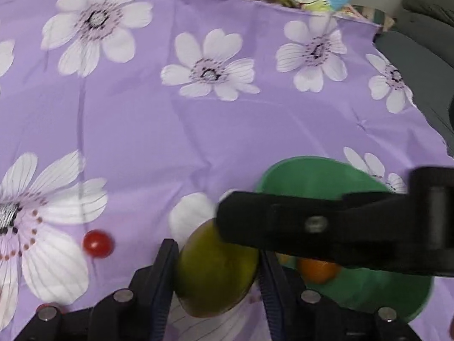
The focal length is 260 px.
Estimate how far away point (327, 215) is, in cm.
6.3
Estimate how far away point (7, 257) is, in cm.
18.7
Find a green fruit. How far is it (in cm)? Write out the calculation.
Pixel: (215, 286)
Opposite edges: (180, 252), (244, 296)
Apparent size = sqrt((244 - 180)^2 + (296 - 252)^2) = 78 px
Real size ≈ 3.2 cm
Distance from the camera = focal length * real size / apparent size = 260 * 3.2 / 78 = 10.7 cm
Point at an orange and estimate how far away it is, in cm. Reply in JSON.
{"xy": [319, 271], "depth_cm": 22.3}
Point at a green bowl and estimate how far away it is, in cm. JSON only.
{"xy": [304, 176], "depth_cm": 28.5}
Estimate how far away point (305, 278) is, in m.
0.230
